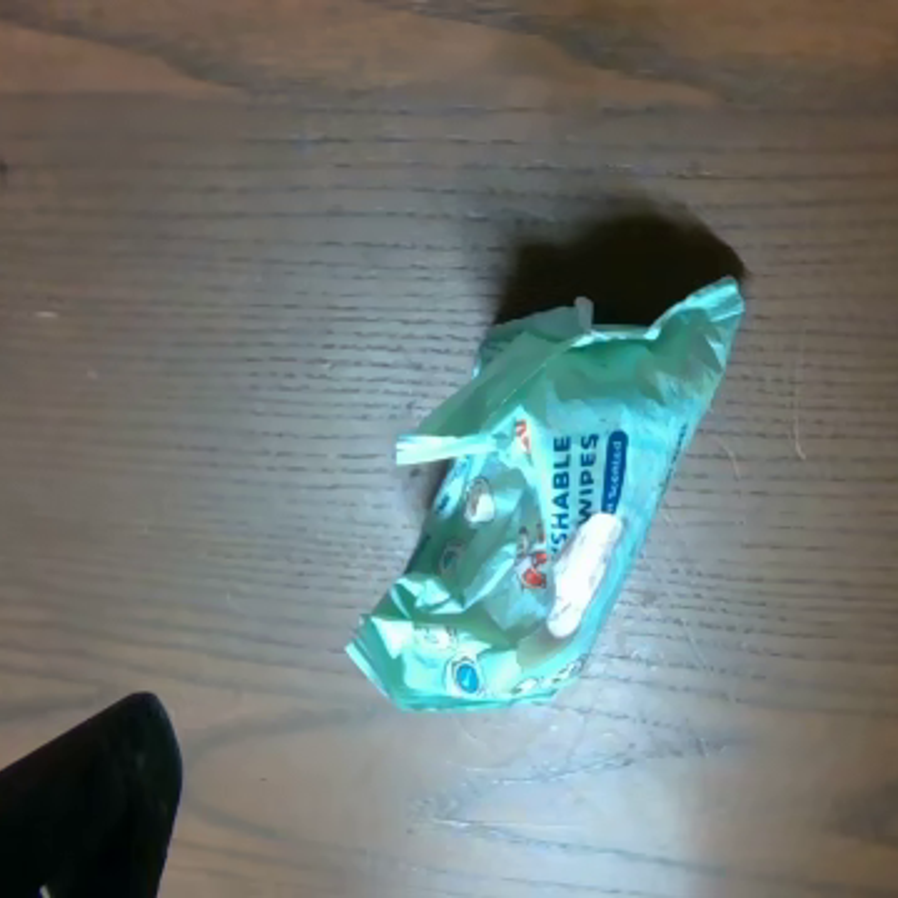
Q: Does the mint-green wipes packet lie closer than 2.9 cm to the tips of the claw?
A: No
